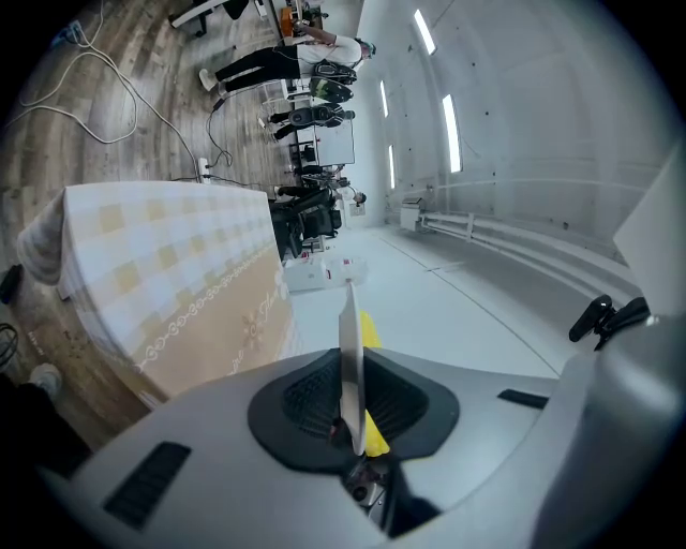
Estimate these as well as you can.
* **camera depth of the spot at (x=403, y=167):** 156.4 inches
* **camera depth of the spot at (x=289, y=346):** 23.7 inches
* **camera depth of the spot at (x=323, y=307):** 54.8 inches
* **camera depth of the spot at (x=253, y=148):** 71.5 inches
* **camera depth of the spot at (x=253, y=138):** 69.8 inches
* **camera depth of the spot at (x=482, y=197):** 81.1 inches
